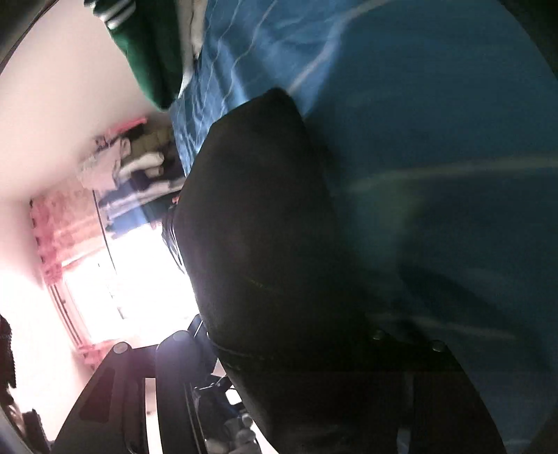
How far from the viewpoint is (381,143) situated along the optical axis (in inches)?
3.67

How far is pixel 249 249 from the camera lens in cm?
10.6

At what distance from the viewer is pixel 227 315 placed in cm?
11.0

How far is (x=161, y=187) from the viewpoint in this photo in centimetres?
165.2

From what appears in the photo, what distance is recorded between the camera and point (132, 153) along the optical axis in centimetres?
148.6

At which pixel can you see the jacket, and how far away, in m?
(258, 227), 0.105 m

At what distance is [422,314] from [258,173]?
13.5cm

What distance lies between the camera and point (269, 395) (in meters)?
0.09

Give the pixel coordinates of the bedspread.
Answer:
(436,122)

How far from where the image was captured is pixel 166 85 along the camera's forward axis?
0.32 meters

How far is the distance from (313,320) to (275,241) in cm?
4.5

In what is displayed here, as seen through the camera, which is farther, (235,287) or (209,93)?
(209,93)

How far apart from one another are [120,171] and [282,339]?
202.6cm

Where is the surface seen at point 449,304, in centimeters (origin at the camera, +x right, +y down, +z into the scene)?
(10.2, 4.0, 9.0)

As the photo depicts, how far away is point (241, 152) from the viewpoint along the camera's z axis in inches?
4.28

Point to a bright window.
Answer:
(140, 276)

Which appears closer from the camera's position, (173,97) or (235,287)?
(235,287)

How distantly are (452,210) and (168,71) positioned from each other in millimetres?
461

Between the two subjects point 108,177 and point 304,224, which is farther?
point 108,177

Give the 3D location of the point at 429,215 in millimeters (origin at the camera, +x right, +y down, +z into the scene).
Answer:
(78, -10, 88)
